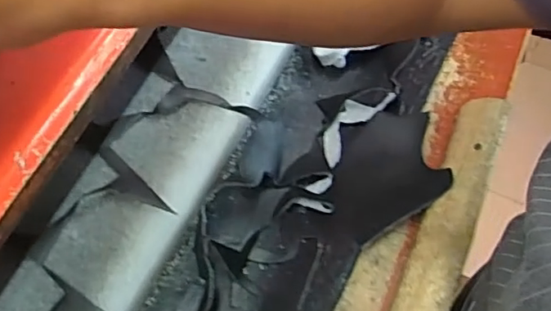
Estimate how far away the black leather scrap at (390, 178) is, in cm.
50.0
